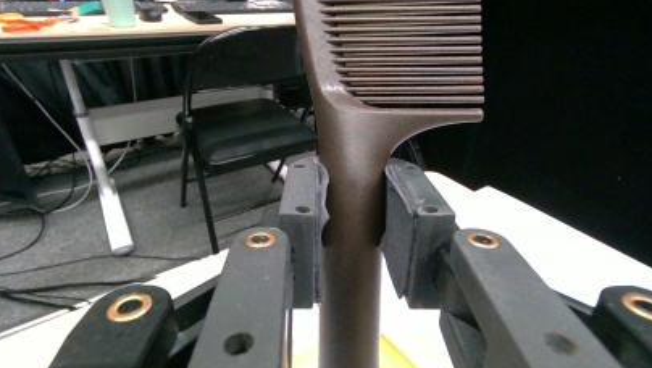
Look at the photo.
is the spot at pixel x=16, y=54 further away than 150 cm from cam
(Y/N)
N.
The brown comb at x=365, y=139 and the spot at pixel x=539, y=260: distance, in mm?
386 mm.
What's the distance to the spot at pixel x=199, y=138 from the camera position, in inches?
42.7 in.
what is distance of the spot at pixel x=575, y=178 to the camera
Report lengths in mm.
964 mm.
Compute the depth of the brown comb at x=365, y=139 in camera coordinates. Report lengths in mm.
96 mm.
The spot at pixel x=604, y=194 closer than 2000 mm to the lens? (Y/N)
Y.
